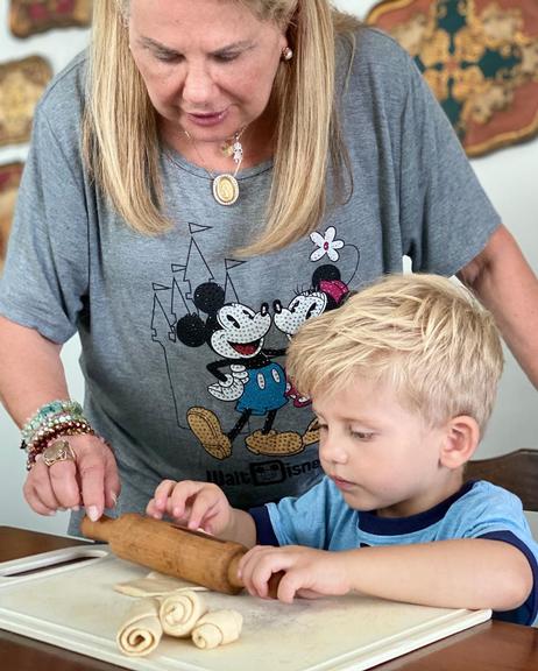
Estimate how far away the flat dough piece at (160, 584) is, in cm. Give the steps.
Opposite edges: (122, 594), (201, 586)
True size ≈ 8.2 cm
Size in the image = sqrt((201 - 122)^2 + (594 - 586)^2) = 79 px
Focal length ≈ 1220 px
Distance = focal length * true size / size in the image = 1220 * 8.2 / 79 = 126.6 cm
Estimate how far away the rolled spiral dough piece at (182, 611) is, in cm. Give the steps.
Opposite edges: (182, 590), (182, 638)
True size ≈ 4.2 cm
Size in the image = 638 - 590 = 48 px
Distance = focal length * true size / size in the image = 1220 * 4.2 / 48 = 106.8 cm
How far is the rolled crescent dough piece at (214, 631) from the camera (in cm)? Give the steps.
Opposite edges: (190, 636), (243, 621)
True size ≈ 4.7 cm
Size in the image = sqrt((243 - 190)^2 + (636 - 621)^2) = 55 px
Distance = focal length * true size / size in the image = 1220 * 4.7 / 55 = 104.3 cm
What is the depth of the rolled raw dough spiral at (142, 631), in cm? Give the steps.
Opposite edges: (143, 598), (143, 656)
True size ≈ 5.0 cm
Size in the image = 656 - 598 = 58 px
Distance = focal length * true size / size in the image = 1220 * 5.0 / 58 = 105.2 cm
